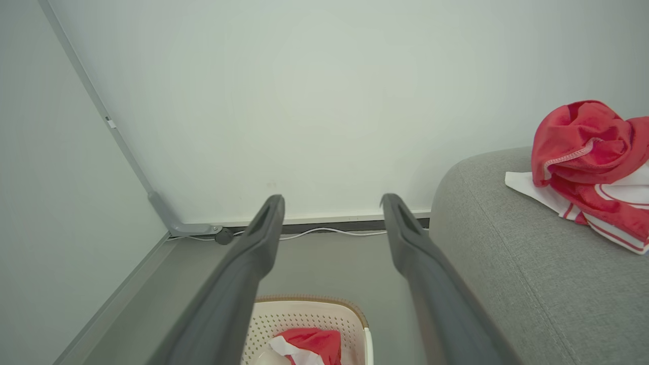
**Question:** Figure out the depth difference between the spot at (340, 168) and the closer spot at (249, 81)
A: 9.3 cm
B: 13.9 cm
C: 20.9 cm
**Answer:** A

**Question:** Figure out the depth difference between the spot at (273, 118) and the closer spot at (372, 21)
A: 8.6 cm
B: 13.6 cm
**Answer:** B

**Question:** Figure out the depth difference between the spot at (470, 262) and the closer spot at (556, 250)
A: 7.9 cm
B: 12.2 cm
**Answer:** A

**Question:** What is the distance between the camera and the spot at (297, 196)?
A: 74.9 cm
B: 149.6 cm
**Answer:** A

